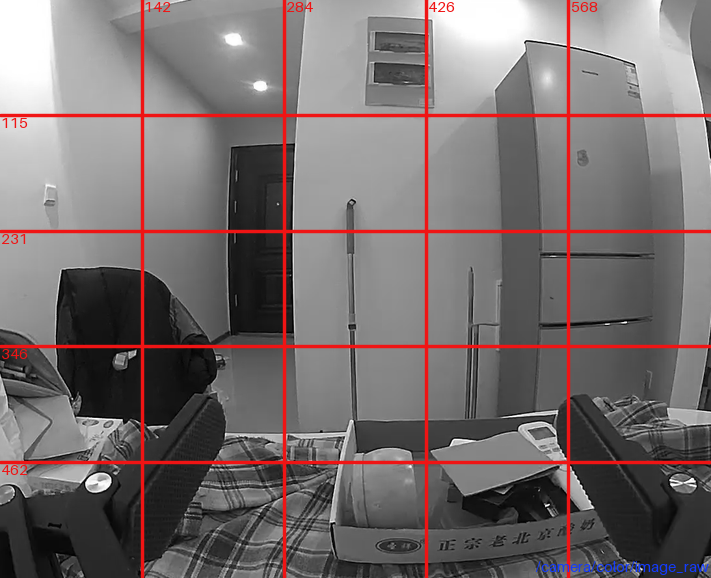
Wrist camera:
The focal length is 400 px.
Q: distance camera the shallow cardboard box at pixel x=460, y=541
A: Approx. 9.2 in.
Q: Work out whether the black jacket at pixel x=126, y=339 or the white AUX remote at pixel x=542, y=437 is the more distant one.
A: The black jacket.
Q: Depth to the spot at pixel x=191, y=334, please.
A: Approx. 55.7 in.
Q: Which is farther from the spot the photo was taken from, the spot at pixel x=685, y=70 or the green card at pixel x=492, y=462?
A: The spot at pixel x=685, y=70.
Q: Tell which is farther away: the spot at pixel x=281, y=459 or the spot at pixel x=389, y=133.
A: The spot at pixel x=389, y=133.
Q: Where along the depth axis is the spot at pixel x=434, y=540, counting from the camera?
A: Approx. 9.3 in.
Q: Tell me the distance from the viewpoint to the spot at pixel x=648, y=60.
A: Approx. 51.7 in.
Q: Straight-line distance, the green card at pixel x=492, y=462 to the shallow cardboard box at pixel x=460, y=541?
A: Approx. 3.6 in.
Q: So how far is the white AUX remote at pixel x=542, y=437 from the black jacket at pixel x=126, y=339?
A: Approx. 55.0 in.
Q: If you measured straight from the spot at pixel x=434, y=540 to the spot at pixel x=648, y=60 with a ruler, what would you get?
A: Approx. 85.2 in.
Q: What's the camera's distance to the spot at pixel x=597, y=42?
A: Approx. 63.9 in.
